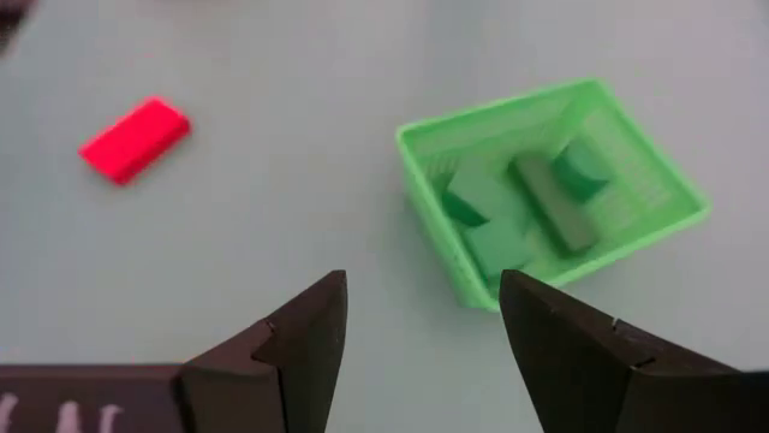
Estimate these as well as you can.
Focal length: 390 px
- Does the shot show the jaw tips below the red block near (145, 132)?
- Yes.
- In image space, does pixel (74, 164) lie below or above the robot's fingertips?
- Pixel (74, 164) appears above the robot's fingertips in the camera image.
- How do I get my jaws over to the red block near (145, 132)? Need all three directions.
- Estimate: 16.5 centimeters left, 2.0 centimeters up and 15.4 centimeters forward.
